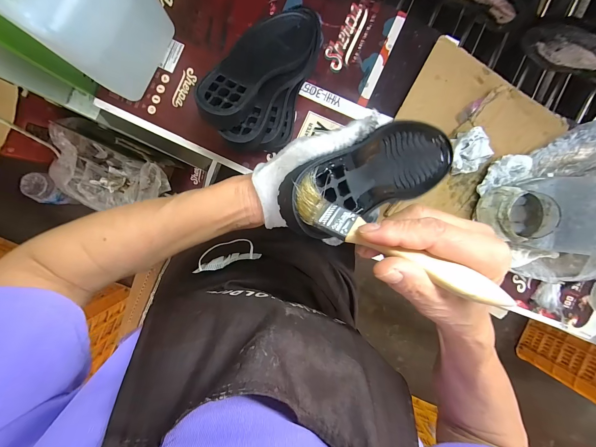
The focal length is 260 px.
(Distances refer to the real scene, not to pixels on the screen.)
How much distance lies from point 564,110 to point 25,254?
107.8 cm

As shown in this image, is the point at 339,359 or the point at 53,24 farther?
the point at 53,24

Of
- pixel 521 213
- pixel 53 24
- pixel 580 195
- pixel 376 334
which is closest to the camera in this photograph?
pixel 53 24

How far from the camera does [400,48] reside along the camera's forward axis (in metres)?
0.401

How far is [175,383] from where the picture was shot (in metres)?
0.160

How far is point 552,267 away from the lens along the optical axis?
40.4cm

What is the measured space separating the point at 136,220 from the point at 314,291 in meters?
0.242

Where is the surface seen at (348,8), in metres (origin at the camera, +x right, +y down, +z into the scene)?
(0.078, -0.332, 0.401)

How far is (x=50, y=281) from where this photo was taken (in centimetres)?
21.8

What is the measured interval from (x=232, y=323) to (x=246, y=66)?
30.7 centimetres

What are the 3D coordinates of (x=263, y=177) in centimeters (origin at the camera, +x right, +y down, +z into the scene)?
(-2.9, -3.9, 21.7)

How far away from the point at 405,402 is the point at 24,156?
4.359 feet

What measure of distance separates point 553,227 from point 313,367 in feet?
1.210

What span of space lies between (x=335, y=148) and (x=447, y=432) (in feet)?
1.108

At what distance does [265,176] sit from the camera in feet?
0.712

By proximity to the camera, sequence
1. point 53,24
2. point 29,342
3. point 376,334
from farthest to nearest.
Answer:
point 376,334
point 53,24
point 29,342

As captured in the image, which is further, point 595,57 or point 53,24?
point 595,57

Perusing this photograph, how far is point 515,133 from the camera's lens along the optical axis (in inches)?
15.84

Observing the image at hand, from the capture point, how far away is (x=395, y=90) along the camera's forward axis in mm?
397

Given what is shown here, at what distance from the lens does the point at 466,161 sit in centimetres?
38.2

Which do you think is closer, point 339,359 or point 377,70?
point 339,359

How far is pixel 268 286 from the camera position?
1.166ft

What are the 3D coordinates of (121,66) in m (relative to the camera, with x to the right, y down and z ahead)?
(-0.217, -0.193, 0.319)
